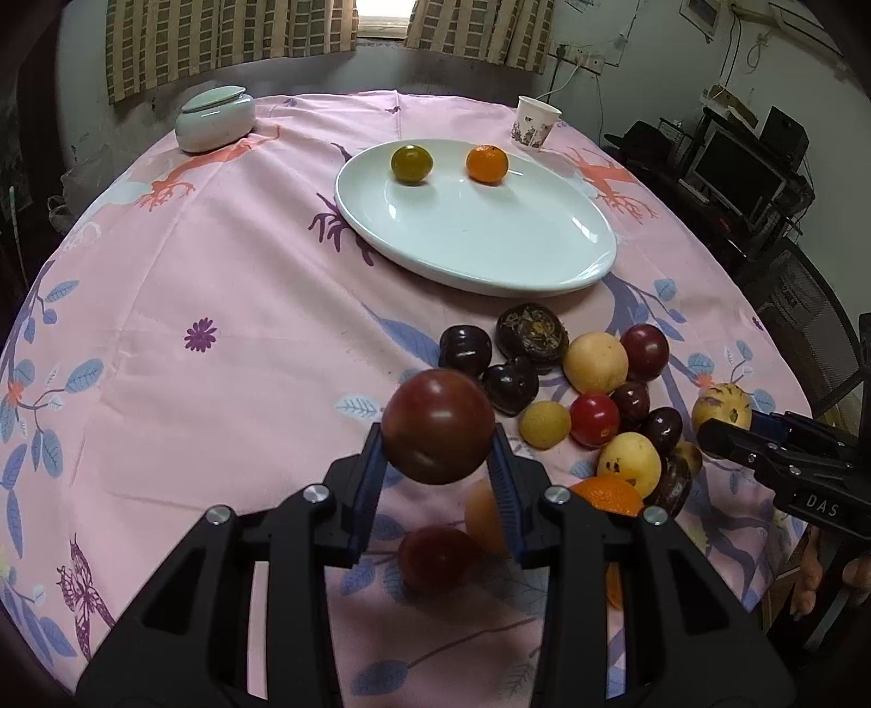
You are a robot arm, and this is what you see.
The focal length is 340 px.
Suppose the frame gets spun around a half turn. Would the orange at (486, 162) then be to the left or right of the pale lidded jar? left
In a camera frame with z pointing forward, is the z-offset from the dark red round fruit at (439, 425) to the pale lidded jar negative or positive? positive
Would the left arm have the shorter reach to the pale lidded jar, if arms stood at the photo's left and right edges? yes
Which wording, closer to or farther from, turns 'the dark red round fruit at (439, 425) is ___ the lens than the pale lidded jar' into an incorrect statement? farther from
